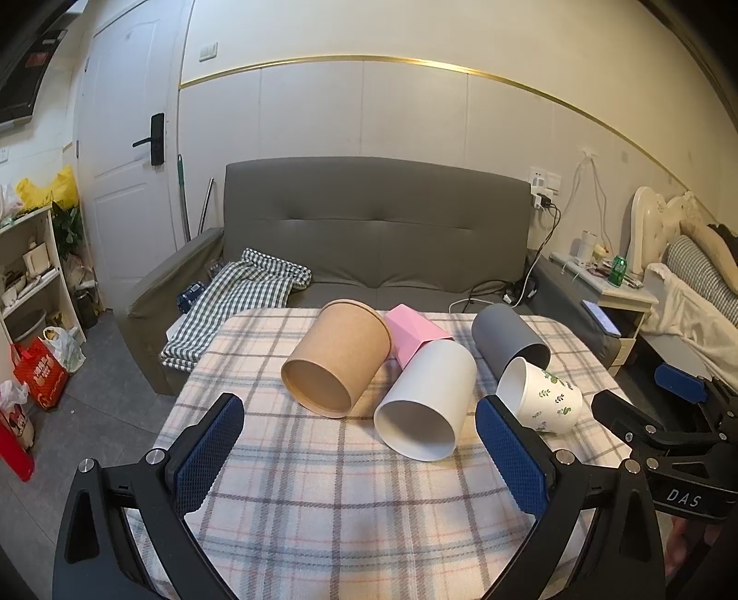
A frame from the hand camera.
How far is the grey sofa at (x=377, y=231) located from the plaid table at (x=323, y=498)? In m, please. 0.867
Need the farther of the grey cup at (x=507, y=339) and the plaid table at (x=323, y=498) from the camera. grey cup
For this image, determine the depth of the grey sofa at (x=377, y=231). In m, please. 0.934
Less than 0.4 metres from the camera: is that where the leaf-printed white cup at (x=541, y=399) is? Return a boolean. True
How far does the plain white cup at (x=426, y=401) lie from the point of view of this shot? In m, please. 0.191
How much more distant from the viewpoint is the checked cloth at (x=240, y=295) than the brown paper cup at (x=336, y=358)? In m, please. 0.538
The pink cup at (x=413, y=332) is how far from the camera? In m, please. 0.293
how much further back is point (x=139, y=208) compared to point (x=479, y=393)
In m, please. 0.735
